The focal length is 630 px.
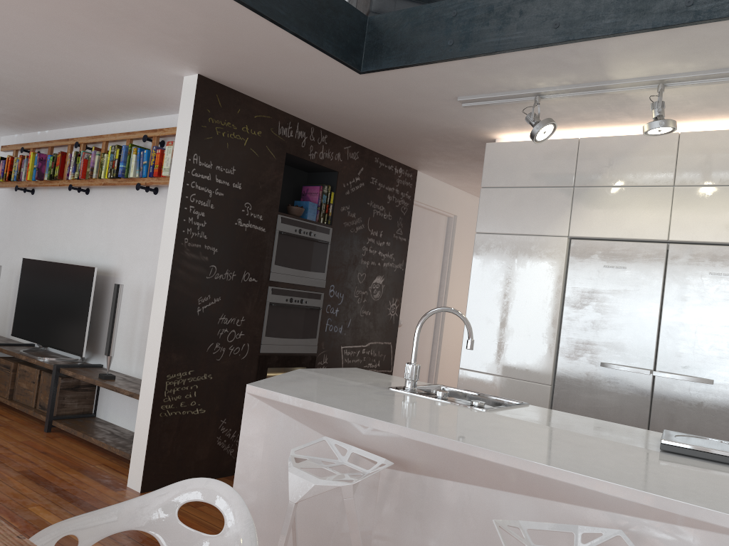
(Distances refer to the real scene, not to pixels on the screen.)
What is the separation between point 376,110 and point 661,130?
1.76m

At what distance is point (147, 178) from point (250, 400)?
2621 millimetres

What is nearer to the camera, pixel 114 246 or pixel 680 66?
pixel 680 66

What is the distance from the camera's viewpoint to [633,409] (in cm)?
355

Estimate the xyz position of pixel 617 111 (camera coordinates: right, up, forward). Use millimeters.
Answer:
(1416, 902, 3531)

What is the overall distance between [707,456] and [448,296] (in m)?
4.31

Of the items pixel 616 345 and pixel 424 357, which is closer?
pixel 616 345

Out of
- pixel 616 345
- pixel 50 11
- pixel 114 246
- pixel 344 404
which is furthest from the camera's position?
pixel 114 246

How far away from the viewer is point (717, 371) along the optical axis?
332 centimetres

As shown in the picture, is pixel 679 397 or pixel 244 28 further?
pixel 679 397

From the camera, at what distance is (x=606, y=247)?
12.2ft

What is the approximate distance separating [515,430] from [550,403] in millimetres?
1699

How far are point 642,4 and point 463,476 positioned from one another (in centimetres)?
197

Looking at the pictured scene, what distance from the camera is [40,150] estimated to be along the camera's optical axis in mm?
6073

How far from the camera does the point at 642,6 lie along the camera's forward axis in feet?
8.31

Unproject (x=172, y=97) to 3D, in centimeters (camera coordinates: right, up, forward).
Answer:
(-132, 121, 435)

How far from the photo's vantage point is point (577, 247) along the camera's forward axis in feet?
12.6

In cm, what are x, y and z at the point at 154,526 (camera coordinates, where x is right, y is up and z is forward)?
(-61, -73, 182)

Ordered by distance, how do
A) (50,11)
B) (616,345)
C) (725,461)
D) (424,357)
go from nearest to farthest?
(725,461) → (50,11) → (616,345) → (424,357)

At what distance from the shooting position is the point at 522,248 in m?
4.04

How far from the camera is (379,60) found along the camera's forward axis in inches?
131

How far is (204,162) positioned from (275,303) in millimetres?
1113

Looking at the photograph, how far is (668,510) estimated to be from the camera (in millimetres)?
1666
